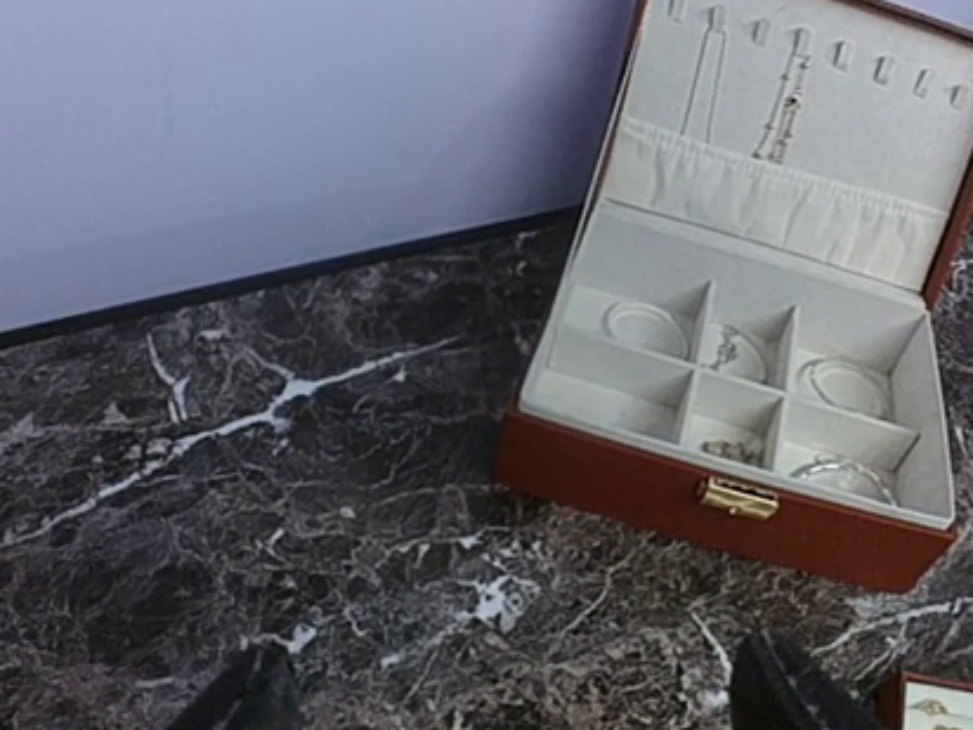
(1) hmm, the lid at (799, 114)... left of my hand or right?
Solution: right
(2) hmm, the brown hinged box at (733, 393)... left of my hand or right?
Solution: right
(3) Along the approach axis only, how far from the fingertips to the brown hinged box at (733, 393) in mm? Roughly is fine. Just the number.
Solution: 300
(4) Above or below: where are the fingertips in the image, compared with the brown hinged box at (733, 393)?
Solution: below
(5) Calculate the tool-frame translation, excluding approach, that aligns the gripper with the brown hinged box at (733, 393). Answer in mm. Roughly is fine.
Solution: right 124; down 157
